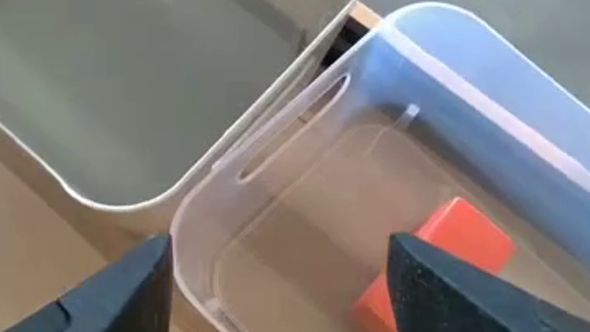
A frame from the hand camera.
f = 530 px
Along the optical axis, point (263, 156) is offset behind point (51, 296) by 3 cm.
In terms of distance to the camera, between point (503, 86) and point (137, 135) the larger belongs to point (137, 135).
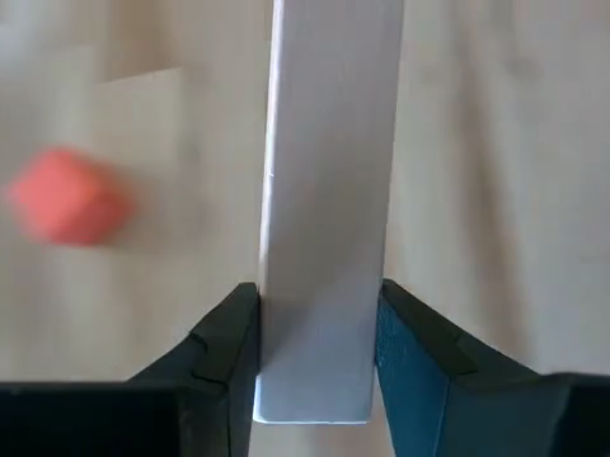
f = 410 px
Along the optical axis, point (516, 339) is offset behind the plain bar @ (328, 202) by 6 cm.
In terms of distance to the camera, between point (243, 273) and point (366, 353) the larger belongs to point (243, 273).
